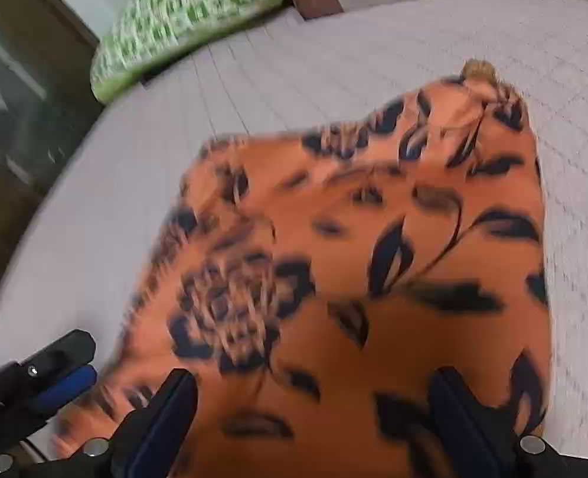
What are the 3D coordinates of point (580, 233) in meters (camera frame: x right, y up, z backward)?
(0.147, 0.006, -0.146)

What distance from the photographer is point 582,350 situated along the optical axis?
115mm

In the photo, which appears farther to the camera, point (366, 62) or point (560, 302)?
point (366, 62)

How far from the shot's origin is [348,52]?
403 mm

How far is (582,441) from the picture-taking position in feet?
0.304

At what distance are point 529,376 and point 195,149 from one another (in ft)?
1.303

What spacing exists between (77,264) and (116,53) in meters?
0.512

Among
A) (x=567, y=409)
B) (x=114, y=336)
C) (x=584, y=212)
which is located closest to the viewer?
(x=567, y=409)

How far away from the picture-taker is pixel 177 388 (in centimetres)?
9.7

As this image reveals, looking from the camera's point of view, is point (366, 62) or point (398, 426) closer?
point (398, 426)

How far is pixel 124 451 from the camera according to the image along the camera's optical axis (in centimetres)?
6.9

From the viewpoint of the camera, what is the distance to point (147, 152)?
474 millimetres

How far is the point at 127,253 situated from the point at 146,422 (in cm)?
30.2

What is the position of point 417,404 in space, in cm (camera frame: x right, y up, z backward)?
(4.3, -5.6, -11.2)

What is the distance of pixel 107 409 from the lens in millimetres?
171

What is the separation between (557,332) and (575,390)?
0.028m

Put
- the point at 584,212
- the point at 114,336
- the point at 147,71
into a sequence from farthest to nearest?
the point at 147,71, the point at 114,336, the point at 584,212

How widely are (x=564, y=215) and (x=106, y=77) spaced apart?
2.799 feet

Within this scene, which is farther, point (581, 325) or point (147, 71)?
point (147, 71)

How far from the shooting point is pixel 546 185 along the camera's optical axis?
0.566 ft

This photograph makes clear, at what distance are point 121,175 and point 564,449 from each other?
548 mm

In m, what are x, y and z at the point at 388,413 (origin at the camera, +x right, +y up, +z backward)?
(0.033, -0.060, -0.114)

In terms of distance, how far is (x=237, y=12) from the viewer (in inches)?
20.91
